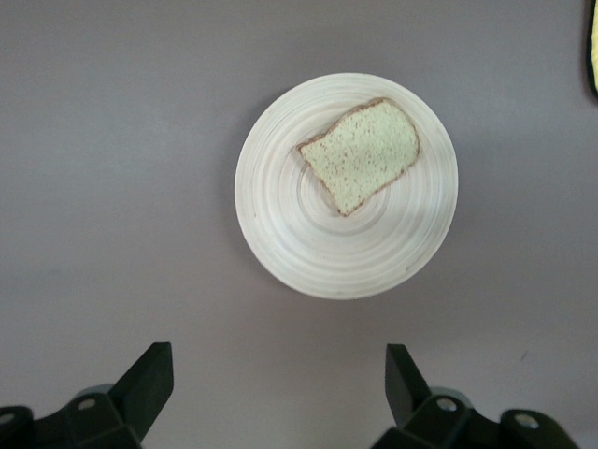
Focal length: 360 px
Q1. On which side, left or right, of the fingers is the toast at column 360, row 154?
A1. From the hand's current position, the toast at column 360, row 154 is to the right.

Q2. What's the spacing between the jaw tips and the plate at column 280, row 234?
A2. The gap between the jaw tips and the plate at column 280, row 234 is about 35.2 centimeters.

Q3. How far ahead, along the approach direction, is the toast at column 360, row 154 from the gripper fingers?
A3. The fingertips would come level with the toast at column 360, row 154 after a forward move of 33.7 centimeters.

